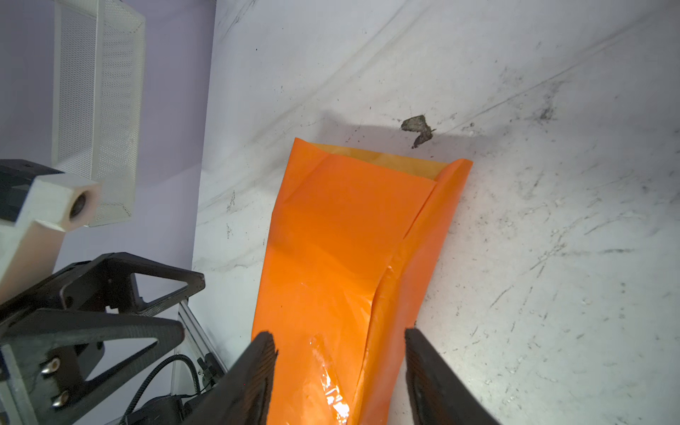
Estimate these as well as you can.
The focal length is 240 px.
**Question:** Should you shift left or right to be lined up with the glossy wrapping paper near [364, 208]?
**Answer:** right

**Question:** In the tool frame, what's the up-or-down component of the offset to the glossy wrapping paper from the tool axis? Give it in centimetres. Number only. Use signs: + is down.
**Answer:** -0.8

**Question:** What's the approach-axis offset to the glossy wrapping paper from the fingertips? Give it in centimetres. Number only.
**Answer:** 9.5

